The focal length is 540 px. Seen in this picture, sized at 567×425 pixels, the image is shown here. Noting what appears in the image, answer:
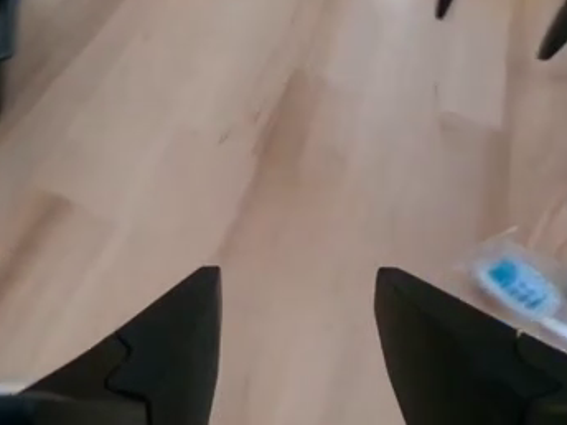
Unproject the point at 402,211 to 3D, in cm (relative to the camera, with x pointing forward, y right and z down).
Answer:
(28.5, 6.2, -0.1)

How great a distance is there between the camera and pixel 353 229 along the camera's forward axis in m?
0.271

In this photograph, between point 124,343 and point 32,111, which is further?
point 32,111

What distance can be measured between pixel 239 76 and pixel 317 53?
5.8cm

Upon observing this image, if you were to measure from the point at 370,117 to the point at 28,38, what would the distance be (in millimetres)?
194

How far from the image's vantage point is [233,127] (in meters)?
0.283

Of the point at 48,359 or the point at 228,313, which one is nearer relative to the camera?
the point at 48,359

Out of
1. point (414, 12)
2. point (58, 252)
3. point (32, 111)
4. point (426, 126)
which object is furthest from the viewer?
point (414, 12)

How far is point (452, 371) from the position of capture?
2.99 inches

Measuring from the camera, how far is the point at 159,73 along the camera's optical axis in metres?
0.288

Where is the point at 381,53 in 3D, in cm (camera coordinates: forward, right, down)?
(34.9, 6.3, -10.3)

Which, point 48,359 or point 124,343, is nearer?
point 124,343

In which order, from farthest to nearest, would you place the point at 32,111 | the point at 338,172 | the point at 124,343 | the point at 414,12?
1. the point at 414,12
2. the point at 338,172
3. the point at 32,111
4. the point at 124,343

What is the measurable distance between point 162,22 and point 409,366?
0.899 ft

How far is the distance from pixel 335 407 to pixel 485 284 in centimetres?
9.8

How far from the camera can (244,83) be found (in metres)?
0.302

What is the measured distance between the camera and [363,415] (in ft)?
0.734

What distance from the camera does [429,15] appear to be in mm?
385

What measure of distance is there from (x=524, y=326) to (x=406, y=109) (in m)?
0.139

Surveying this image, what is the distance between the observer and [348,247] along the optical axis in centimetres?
26.4

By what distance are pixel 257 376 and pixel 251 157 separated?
0.111 meters

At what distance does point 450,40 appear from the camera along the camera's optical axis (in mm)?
376

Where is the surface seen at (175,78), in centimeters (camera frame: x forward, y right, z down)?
(29.0, -6.0, -7.4)
